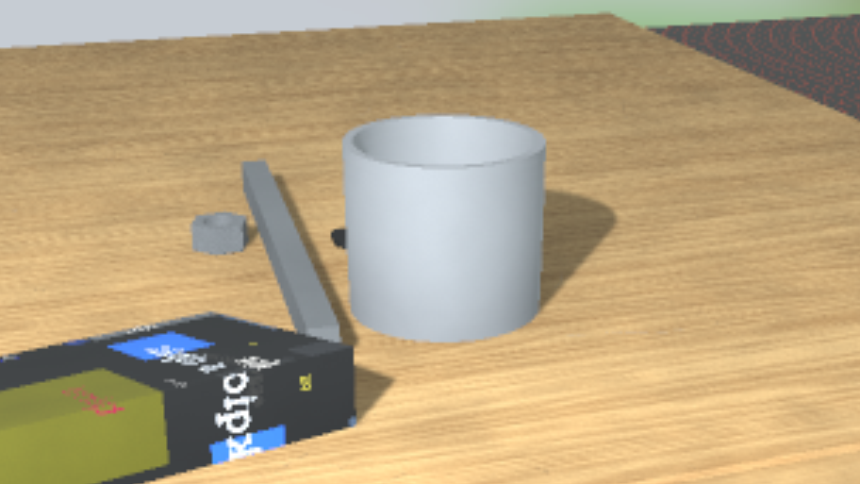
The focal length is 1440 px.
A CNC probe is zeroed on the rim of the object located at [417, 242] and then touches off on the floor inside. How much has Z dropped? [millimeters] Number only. 76
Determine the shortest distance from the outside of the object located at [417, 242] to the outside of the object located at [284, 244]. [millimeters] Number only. 14
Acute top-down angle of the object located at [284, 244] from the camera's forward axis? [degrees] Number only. 13
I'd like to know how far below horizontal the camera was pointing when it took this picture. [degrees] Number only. 19
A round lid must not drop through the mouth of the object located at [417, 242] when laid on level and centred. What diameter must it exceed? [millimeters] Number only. 81
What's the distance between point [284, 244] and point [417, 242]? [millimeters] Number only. 106
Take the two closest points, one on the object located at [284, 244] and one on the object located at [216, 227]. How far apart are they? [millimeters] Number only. 7
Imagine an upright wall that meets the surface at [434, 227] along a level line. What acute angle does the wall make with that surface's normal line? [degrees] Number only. 89
